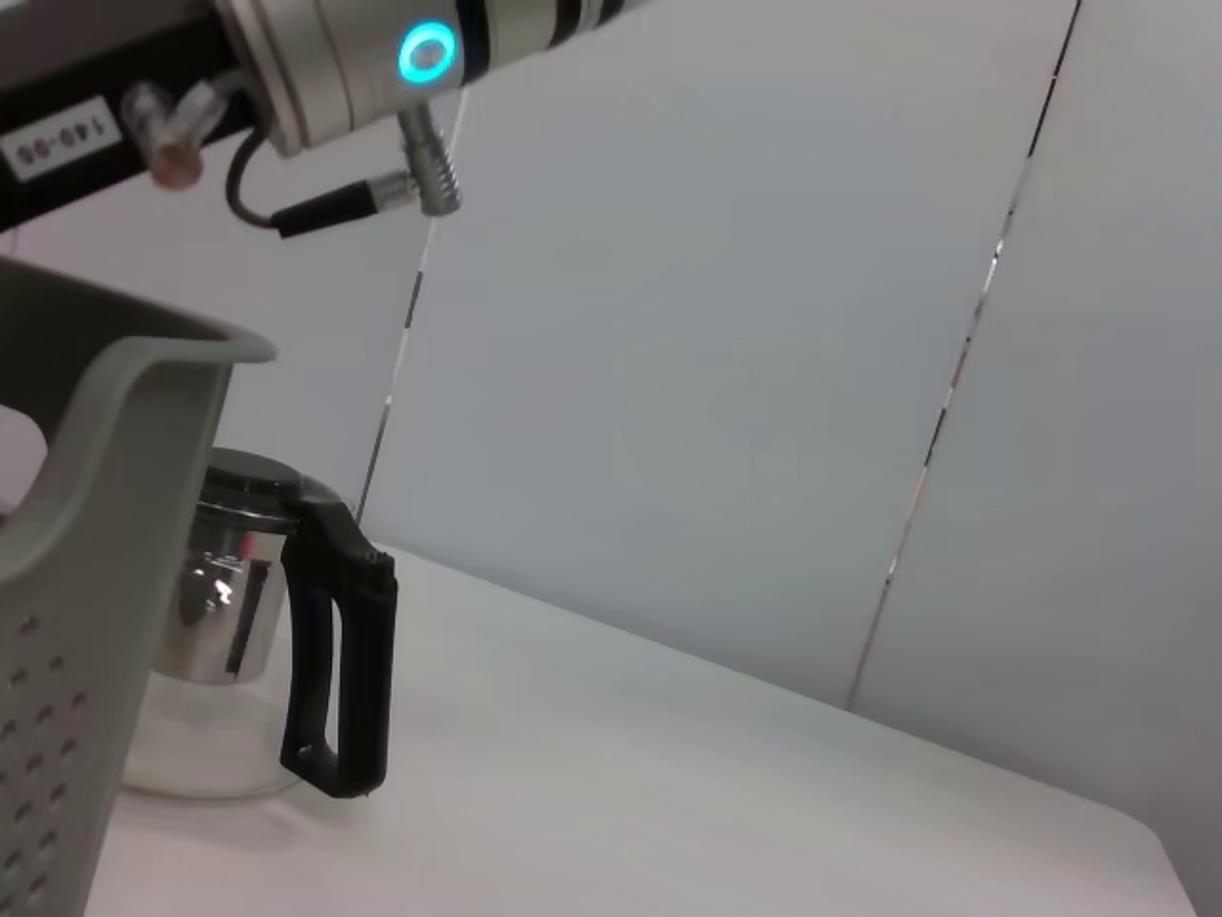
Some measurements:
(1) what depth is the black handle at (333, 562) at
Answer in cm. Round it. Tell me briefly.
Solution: Along the camera's viewing axis, the black handle at (333, 562) is 43 cm out.
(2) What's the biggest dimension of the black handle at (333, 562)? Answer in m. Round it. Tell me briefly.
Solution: The longest visible dimension of the black handle at (333, 562) is 0.11 m.
